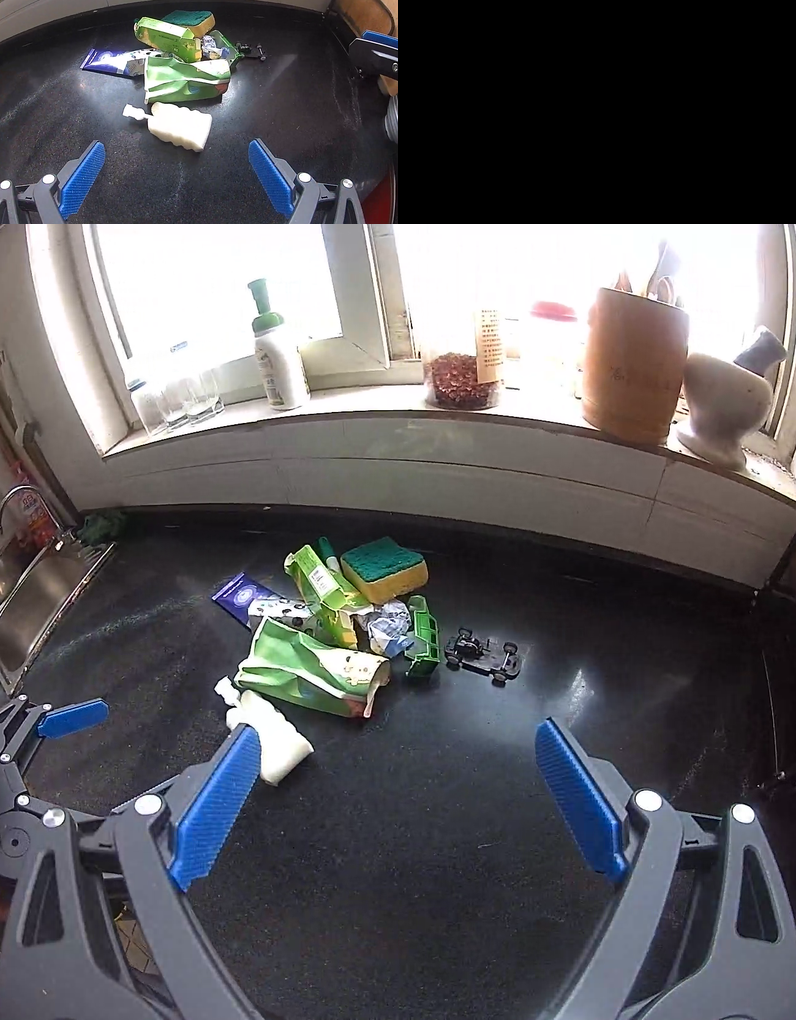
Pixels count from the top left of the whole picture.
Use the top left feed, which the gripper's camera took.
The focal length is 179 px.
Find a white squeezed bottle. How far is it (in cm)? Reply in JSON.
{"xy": [178, 127], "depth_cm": 22.5}
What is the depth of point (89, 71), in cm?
31.6
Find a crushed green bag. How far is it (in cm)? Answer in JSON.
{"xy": [187, 79], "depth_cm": 24.9}
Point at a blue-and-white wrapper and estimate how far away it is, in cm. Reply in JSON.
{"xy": [117, 62], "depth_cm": 31.0}
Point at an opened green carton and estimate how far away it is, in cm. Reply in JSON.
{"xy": [167, 39], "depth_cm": 28.1}
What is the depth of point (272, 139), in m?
0.241
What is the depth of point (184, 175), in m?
0.220
